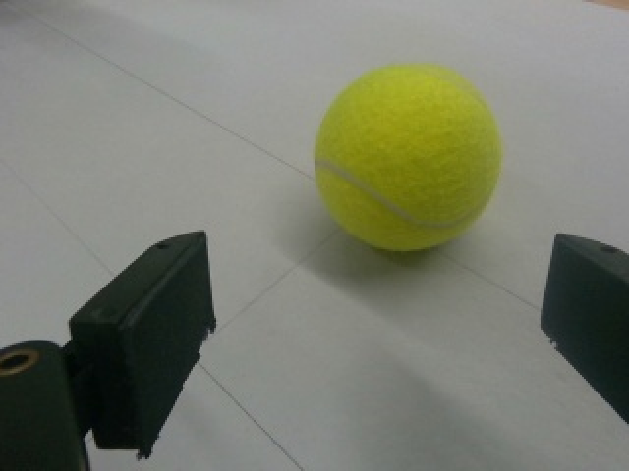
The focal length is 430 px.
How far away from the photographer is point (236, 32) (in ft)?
1.06

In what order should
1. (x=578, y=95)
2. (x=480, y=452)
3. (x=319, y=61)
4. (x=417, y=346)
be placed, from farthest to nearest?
1. (x=319, y=61)
2. (x=578, y=95)
3. (x=417, y=346)
4. (x=480, y=452)

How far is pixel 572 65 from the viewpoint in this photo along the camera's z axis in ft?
0.86

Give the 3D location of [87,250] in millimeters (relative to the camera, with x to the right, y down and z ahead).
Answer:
(-94, 6, 182)

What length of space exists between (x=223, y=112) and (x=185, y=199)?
0.234 feet

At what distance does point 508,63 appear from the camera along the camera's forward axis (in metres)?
0.27

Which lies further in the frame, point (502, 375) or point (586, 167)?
point (586, 167)

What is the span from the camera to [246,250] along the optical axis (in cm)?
17.7

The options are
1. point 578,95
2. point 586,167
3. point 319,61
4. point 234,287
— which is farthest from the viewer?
point 319,61

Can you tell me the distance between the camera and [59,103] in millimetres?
266

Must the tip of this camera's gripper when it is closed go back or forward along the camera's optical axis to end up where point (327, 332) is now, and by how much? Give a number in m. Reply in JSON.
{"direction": "forward", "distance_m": 0.037}

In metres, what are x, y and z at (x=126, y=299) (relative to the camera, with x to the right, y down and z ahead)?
(-0.030, 0.010, 0.070)

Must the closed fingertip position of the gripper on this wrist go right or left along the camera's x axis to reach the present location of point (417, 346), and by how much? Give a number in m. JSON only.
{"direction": "right", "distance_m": 0.020}

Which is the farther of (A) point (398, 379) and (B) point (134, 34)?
(B) point (134, 34)

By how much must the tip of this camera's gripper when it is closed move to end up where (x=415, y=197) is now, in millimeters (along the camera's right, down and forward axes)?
(16, -18, 18)

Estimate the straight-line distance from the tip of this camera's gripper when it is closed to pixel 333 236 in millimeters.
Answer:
68

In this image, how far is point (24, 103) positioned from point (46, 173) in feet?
0.27

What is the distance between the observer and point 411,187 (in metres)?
0.13

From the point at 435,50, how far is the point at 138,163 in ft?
0.67

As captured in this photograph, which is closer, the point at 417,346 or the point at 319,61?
the point at 417,346

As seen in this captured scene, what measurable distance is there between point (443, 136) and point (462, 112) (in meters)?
0.01

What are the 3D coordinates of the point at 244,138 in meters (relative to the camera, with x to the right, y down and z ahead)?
(-0.037, -0.052, 0.229)

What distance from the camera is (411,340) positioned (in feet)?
0.47

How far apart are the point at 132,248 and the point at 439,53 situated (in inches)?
8.92

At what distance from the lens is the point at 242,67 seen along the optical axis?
0.929 ft

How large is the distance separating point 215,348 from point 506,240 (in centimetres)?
12.0

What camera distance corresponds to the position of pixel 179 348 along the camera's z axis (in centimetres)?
8.3
